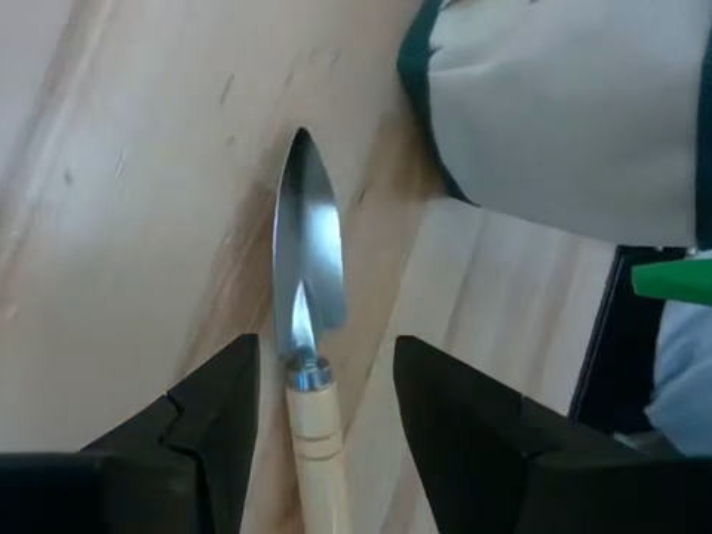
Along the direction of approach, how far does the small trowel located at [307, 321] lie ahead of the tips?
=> 4.4 cm or so.
